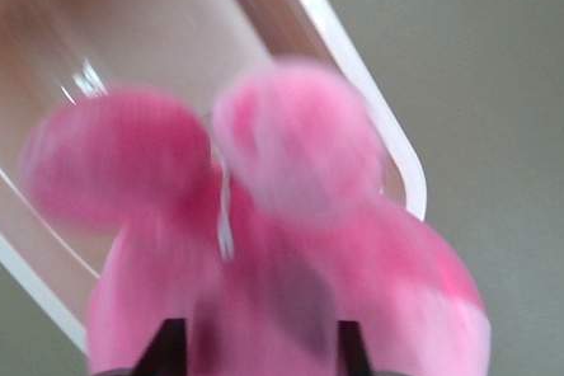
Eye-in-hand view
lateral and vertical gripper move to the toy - Right: 2 millimetres, up: 32 millimetres.
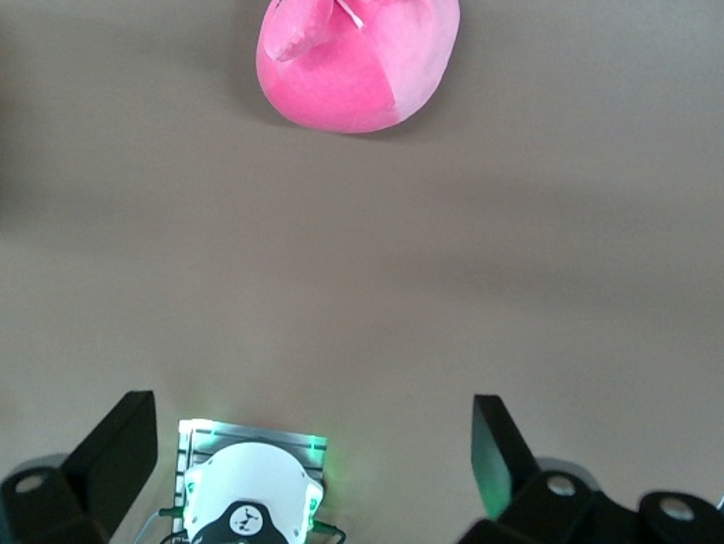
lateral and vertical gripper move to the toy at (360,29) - Right: 16 millimetres, up: 165 millimetres.
